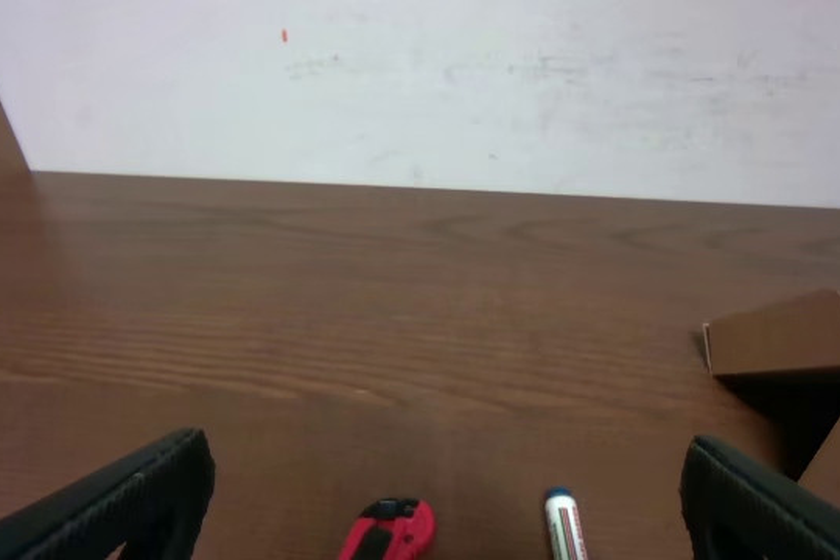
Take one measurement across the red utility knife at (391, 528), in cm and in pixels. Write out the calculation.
Actual size ≈ 4.0 cm
Edge pixels: (352, 528), (434, 528)
Size in the image = 434 − 352 = 82 px
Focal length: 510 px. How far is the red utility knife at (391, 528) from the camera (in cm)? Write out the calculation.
Distance from the camera = focal length × actual size / size in the image = 510 × 4.0 / 82 = 24.9 cm
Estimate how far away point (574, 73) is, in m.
0.52
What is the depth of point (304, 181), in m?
0.61
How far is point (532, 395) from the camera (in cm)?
33.3
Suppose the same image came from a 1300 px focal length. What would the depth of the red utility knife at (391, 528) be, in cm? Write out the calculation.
Distance from the camera = focal length × actual size / size in the image = 1300 × 4.0 / 82 = 63.4 cm
